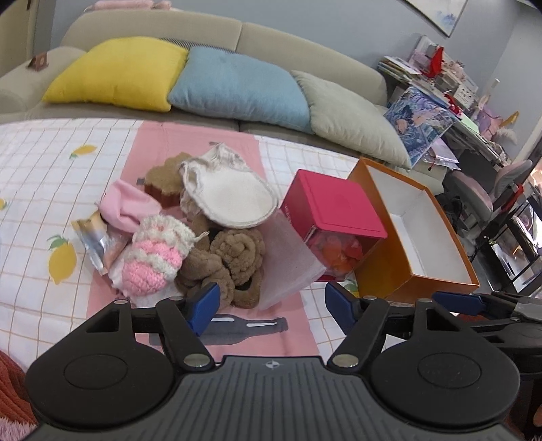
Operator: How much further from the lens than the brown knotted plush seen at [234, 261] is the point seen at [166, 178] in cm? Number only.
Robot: 8
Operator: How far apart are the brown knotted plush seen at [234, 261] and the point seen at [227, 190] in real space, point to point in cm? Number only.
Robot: 11
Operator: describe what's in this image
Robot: A black gripper hangs over a table with a pile of crumpled cloth items, a red box and an open box with a white inside, with a sofa and cushions behind.
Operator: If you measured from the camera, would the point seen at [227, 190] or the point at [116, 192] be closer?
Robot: point at [116, 192]
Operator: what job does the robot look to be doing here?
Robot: probably sorting or tidying cloth items
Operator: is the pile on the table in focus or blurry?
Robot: mostly sharp
